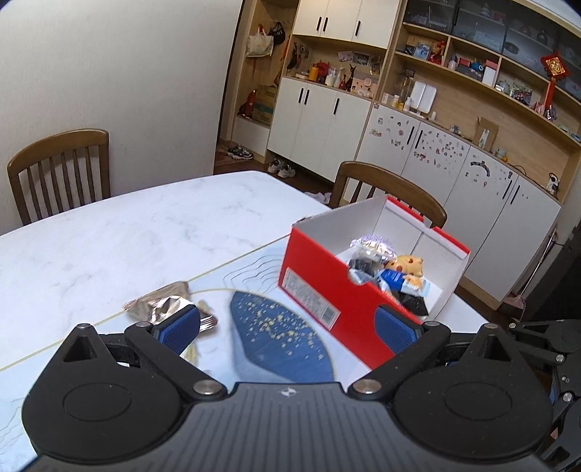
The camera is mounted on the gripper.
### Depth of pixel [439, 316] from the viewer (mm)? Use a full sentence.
Relative to the camera, pixel [439, 316] sits at a depth of 422 mm.

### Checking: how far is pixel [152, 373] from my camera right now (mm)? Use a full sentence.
From the lens, pixel [152, 373] is about 59 mm away.

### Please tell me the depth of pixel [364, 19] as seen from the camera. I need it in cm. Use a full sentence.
Measured from the camera, pixel [364, 19] is 157.0 cm away.

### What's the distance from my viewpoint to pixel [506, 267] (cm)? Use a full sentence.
Relative to the camera, pixel [506, 267] sits at a depth of 151.9 cm.

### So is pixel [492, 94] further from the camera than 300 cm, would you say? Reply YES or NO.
NO

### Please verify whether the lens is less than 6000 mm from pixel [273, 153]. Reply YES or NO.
YES

